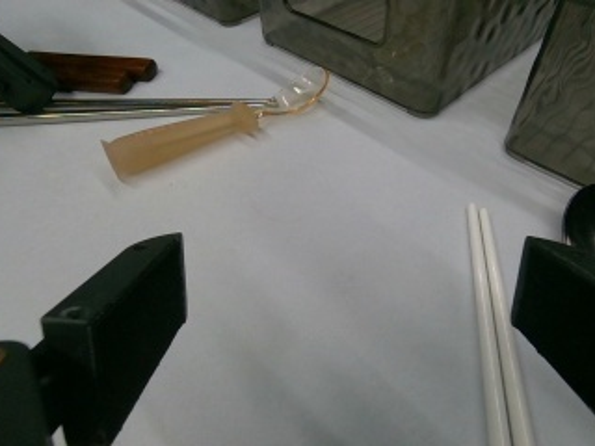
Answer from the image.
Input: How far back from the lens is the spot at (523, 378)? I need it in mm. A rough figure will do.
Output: 132 mm
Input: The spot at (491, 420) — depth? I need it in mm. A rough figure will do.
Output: 124 mm
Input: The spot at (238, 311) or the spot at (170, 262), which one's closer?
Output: the spot at (170, 262)
